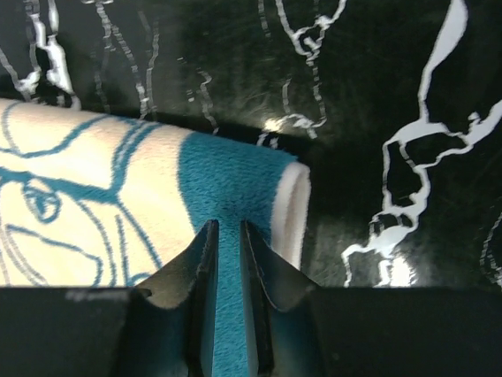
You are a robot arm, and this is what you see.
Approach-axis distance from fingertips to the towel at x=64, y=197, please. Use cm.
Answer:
5.3 cm
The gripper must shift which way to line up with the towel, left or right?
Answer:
Left
